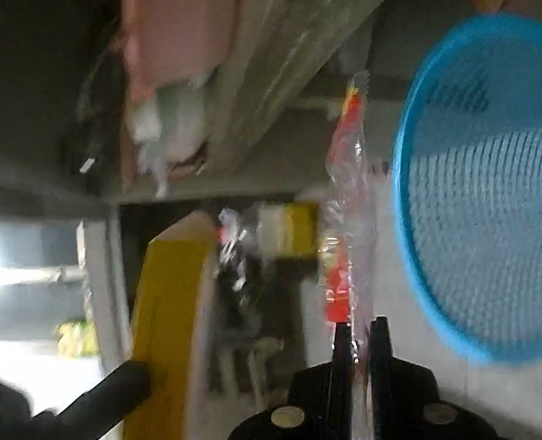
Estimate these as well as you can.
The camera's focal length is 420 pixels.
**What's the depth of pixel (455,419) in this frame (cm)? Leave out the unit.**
6.8

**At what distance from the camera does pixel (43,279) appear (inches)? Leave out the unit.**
73.7

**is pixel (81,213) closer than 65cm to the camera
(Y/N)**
N

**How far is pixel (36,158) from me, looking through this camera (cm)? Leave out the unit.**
59.6

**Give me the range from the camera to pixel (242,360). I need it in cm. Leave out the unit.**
180.7

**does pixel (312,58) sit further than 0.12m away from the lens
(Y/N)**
Y

